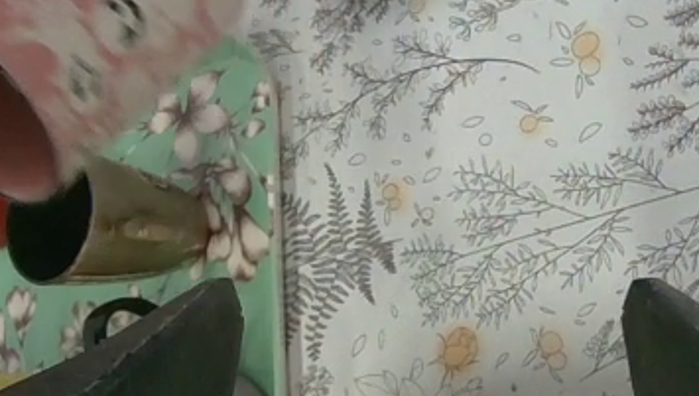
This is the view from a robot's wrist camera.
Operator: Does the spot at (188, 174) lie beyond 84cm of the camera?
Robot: No
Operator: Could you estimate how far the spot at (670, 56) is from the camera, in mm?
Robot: 342mm
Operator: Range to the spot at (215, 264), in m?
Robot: 0.475m
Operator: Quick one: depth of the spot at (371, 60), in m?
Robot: 0.435m
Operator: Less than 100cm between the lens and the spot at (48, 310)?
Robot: Yes
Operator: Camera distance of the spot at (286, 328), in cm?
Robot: 44.4cm
